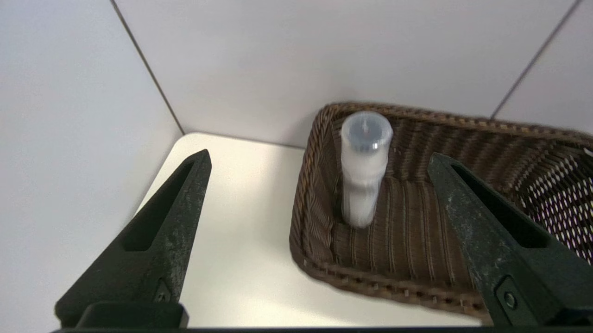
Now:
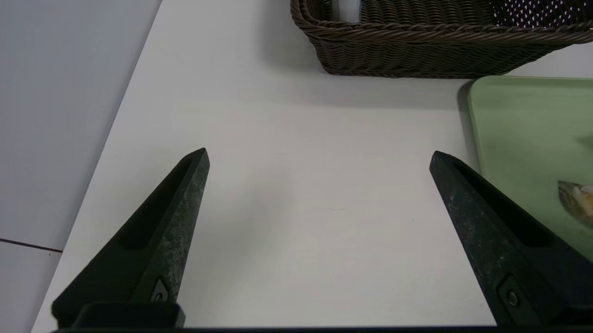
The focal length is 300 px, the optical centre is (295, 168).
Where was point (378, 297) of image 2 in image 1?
out of view
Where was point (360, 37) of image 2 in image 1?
[365, 283]
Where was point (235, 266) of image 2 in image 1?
out of view
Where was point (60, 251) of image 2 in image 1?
out of view
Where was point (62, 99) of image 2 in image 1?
[32, 290]
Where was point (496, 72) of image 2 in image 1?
hidden
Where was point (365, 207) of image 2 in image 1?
out of view
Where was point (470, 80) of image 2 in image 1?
hidden
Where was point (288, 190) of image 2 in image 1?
out of view
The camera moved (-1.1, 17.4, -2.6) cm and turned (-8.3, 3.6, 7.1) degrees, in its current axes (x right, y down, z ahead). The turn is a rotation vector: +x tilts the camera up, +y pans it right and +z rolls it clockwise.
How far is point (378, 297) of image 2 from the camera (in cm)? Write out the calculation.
Match in image 1: out of view, so can't triangulate
Depth: about 27.1 cm
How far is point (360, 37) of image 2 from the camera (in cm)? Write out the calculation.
Match in image 1: (365, 283)
Lens distortion: small
Corrected for the turn = (365, 283) rotated by (8.3, -3.6, -7.1) degrees = (353, 227)
Disparity in y = 227 - 37 = 190 px
Pixels from centre = 227 - 168 = 59 px
Depth = (focal length * move down - pixels from centre * move ahead) / disparity = (300 * 17.4 - 59 * (-2.6)) / 190 = (5220 - (-153.4)) / 190 = 5373.4 / 190 = 28.3 cm
